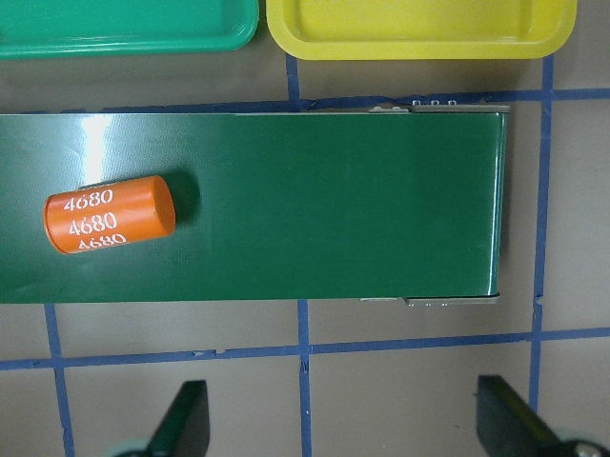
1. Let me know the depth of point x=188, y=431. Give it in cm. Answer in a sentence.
I'd estimate 12 centimetres.
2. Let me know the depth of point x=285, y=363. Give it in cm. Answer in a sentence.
I'd estimate 45 centimetres.
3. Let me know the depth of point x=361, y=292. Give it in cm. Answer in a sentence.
I'd estimate 36 centimetres.
